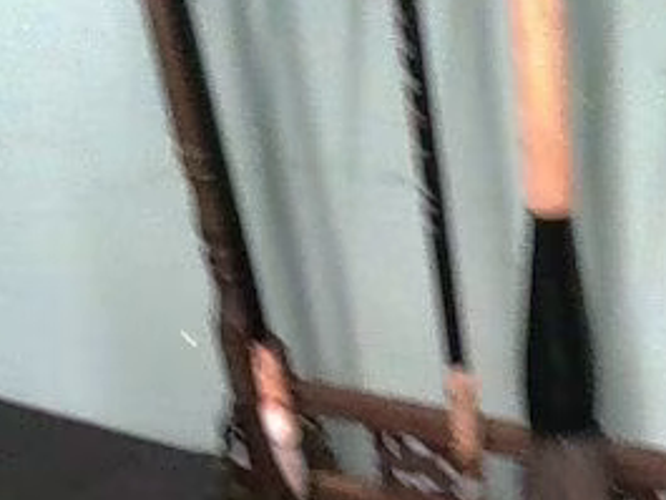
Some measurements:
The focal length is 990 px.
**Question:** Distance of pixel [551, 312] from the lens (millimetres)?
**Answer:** Close to 285 millimetres.

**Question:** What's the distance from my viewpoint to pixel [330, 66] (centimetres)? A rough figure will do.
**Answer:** It's 40 centimetres away.

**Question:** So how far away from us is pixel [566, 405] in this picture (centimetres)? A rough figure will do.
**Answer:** It's roughly 29 centimetres from the lens.

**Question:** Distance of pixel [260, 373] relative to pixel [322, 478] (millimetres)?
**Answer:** Approximately 64 millimetres.

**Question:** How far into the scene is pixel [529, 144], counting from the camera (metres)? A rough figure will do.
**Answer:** Close to 0.27 metres.

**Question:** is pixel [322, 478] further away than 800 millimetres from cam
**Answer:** no

